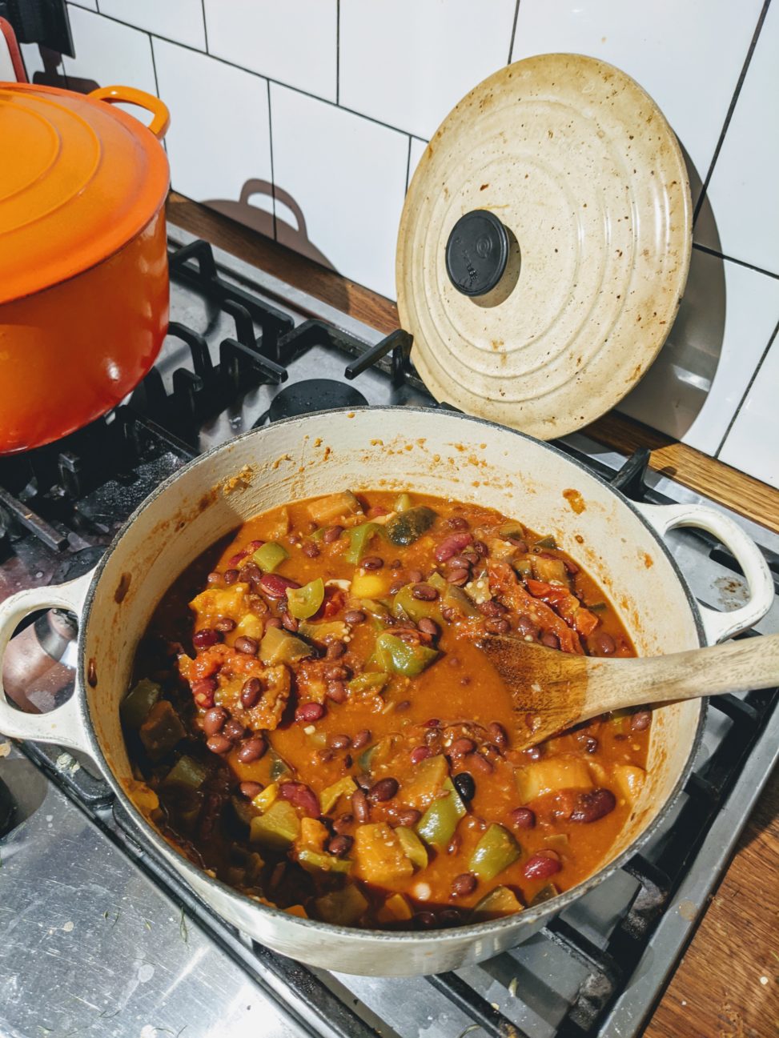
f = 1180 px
[request] distance the burner cap near [313, 398] and the cream pot lid near [545, 244]
Roughly is fine. Tell me briefly.
[reply] About 19 cm.
[request] Judging by the image, how wide do you think the cream pot lid near [545, 244] is? Roughly is fine. Tell me briefly.
[reply] About 23 cm.
[request] For a two-finger grasp, how wide is the pot rim near [344, 929]? Roughly is fine. Tell me briefly.
[reply] Maybe 27 cm.
[request] Which one is more in the foreground, the pot rim near [344, 929] or the burner cap near [313, 398]? Tell me briefly.
[reply] The pot rim, it seems.
